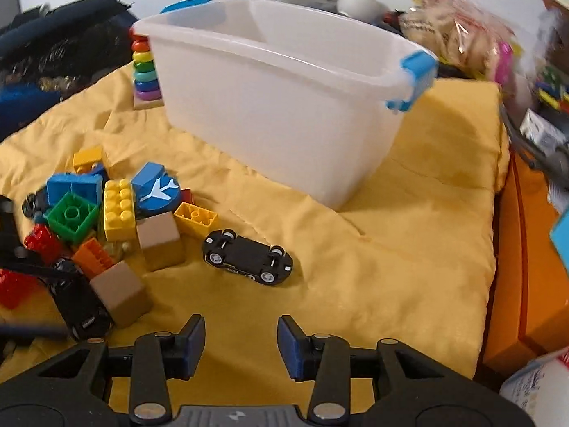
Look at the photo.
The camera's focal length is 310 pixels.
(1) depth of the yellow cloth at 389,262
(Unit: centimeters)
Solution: Its depth is about 21.9 cm.
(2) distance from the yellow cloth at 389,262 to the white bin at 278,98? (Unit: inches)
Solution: It comes to 5.9 in.
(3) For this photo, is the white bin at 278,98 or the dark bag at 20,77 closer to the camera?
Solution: That would be the white bin.
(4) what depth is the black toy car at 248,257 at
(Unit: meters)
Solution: Approximately 0.210 m.
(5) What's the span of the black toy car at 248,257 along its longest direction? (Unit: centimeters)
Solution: I make the black toy car at 248,257 about 6.5 cm.
